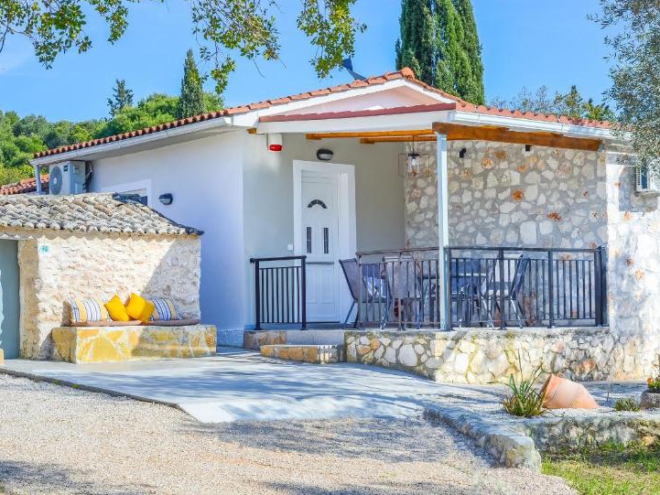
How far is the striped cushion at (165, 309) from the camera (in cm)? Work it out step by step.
Edges: (151, 315), (178, 315)
Actual span ~ 34.0 cm
Span in the image = 178 - 151 = 27 px
Focal length ~ 900 px
Depth = focal length * actual span / span in the image = 900 * 34.0 / 27 = 1133.3 cm
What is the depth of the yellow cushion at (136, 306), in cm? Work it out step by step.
Edges: (134, 293), (134, 320)
Actual span ~ 32.9 cm
Span in the image = 320 - 293 = 27 px
Depth = focal length * actual span / span in the image = 900 * 32.9 / 27 = 1096.7 cm
